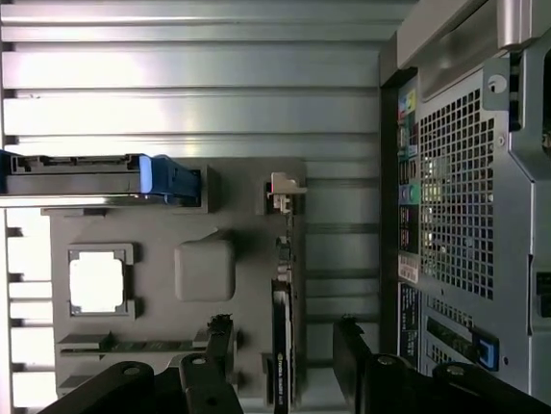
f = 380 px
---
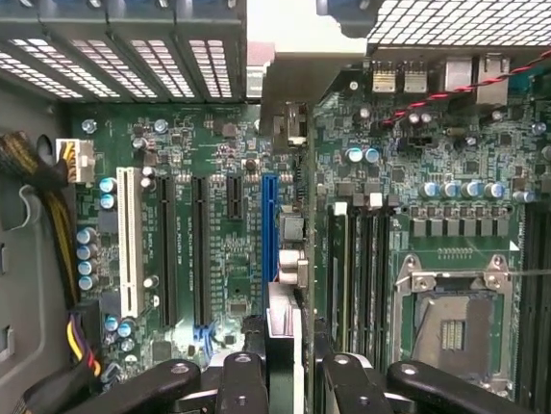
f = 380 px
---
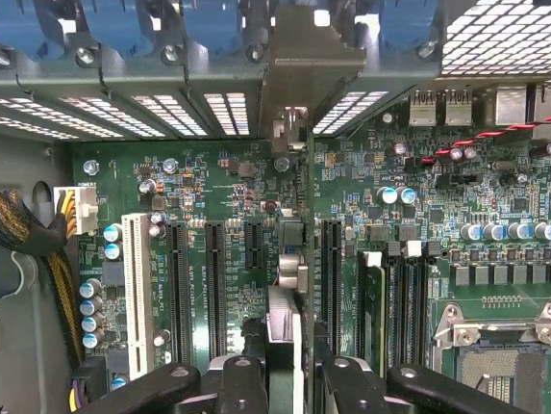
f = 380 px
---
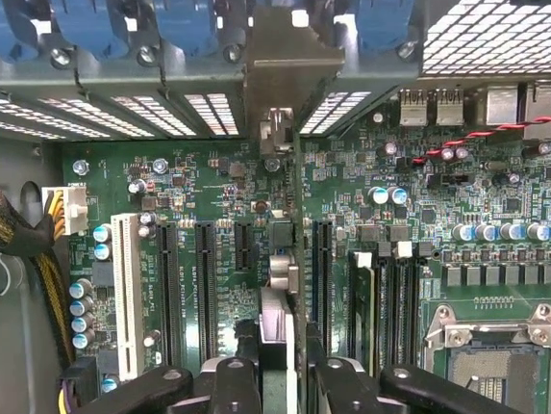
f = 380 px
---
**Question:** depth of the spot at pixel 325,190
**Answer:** around 202 millimetres

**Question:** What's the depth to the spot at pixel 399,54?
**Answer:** around 92 millimetres

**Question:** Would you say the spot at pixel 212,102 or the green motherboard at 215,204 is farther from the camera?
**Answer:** the green motherboard at 215,204

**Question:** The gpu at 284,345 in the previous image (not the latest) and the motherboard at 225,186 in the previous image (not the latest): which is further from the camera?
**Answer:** the motherboard

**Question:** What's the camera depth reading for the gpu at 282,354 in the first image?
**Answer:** around 250 millimetres

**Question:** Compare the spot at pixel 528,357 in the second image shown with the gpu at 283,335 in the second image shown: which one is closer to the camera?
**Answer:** the gpu at 283,335 in the second image shown

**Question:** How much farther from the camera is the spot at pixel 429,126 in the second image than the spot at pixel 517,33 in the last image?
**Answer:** 109 millimetres

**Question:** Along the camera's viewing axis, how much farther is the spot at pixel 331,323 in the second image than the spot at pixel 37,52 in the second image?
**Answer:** around 94 millimetres

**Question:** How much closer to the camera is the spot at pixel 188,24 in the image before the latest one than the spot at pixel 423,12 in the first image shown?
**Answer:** 160 millimetres

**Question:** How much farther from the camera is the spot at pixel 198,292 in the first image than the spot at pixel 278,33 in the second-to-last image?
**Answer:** 97 millimetres

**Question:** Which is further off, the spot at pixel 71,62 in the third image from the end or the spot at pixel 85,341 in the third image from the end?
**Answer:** the spot at pixel 85,341 in the third image from the end

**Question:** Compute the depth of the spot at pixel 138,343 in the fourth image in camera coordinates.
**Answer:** around 191 millimetres

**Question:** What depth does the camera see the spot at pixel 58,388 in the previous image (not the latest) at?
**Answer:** around 185 millimetres

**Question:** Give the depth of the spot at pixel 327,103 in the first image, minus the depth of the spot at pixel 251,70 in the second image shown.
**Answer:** 163 millimetres

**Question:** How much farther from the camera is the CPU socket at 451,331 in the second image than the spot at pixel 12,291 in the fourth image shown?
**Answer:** 76 millimetres

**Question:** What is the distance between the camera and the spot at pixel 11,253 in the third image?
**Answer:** around 152 millimetres

